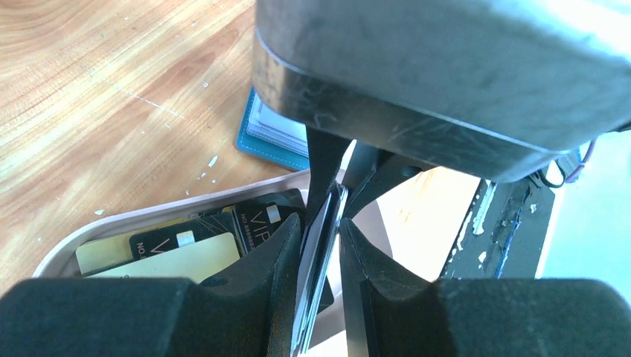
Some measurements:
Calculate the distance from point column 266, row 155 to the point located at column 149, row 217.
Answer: around 8.5 centimetres
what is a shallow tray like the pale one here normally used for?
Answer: storage
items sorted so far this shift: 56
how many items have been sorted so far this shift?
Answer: 56 items
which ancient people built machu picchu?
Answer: the inca built machu picchu.
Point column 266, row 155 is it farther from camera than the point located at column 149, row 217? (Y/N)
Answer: Y
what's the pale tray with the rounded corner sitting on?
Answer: table
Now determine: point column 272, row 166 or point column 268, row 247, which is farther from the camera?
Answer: point column 272, row 166
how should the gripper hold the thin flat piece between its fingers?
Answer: gently, without bending it
